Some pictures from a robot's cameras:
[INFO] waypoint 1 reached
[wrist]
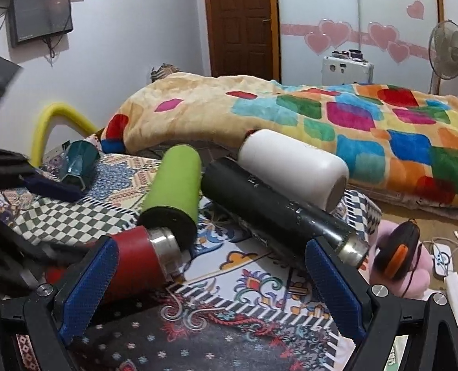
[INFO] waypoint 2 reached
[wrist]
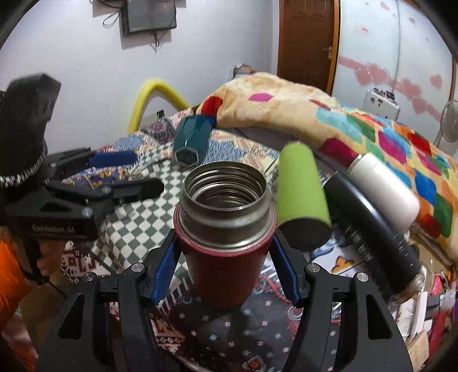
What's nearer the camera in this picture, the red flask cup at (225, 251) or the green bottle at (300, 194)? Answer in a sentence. Checking the red flask cup at (225, 251) against the green bottle at (300, 194), the one with less depth is the red flask cup.
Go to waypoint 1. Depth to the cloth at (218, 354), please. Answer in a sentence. By my estimate, the cloth at (218, 354) is 159 mm from the camera.
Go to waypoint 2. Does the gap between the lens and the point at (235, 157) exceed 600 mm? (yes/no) No.
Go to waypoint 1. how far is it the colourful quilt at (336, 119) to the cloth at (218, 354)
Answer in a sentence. The distance of the colourful quilt at (336, 119) from the cloth at (218, 354) is about 665 mm.
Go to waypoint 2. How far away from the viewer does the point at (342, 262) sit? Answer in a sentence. In camera coordinates, the point at (342, 262) has a depth of 173 mm.
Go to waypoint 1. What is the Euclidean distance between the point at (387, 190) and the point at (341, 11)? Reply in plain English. Straight-line distance, the point at (387, 190) to the point at (341, 11): 1743 mm.
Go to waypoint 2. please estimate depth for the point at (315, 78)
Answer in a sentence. The point at (315, 78) lies at roughly 1908 mm from the camera.
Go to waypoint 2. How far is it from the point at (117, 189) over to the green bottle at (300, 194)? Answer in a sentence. A straight line from the point at (117, 189) to the green bottle at (300, 194) would be 172 mm long.
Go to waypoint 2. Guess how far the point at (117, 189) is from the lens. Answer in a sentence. The camera's distance to the point at (117, 189) comes out to 105 mm.
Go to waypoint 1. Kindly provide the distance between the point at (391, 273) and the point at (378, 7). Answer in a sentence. The distance of the point at (391, 273) from the point at (378, 7) is about 2045 mm.
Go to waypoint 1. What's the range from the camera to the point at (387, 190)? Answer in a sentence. The distance between the lens and the point at (387, 190) is 513 mm.
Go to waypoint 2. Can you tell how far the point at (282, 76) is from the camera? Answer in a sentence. In camera coordinates, the point at (282, 76) has a depth of 2225 mm.
